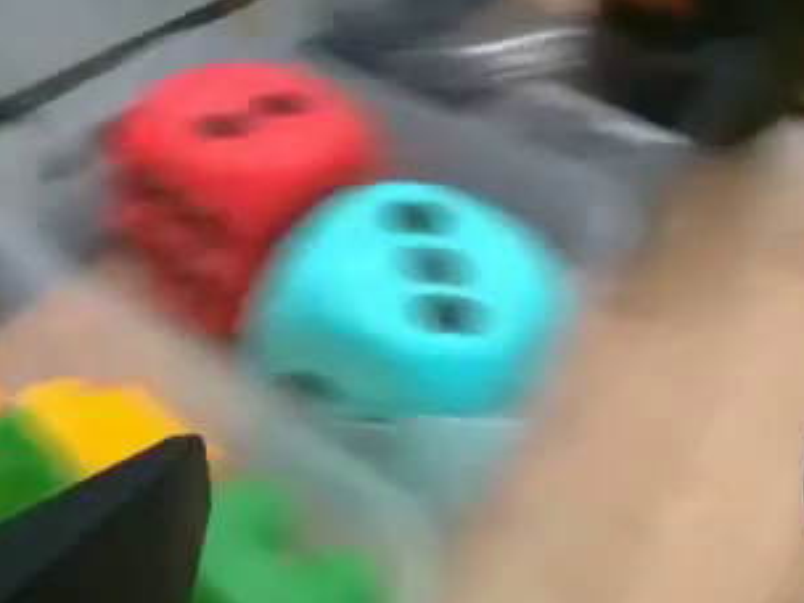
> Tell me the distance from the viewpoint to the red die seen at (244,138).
30.0 centimetres
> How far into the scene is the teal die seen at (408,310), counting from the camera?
25.6 centimetres
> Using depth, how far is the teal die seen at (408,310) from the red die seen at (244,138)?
9.4 centimetres
